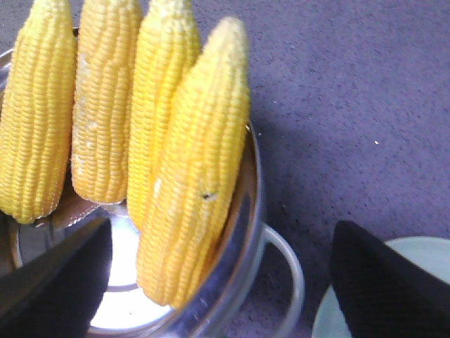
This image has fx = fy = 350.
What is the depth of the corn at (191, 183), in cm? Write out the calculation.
True size ≈ 17.6 cm
Endpoints: (160, 303), (235, 18)
Apparent size = √((235 - 160)² + (303 - 18)²) = 295 px
Depth = focal length × true size / apparent size = 350 × 17.6 / 295 = 20.9 cm
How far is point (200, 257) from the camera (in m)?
0.216
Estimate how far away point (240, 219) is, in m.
0.212
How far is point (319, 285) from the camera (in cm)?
31.3
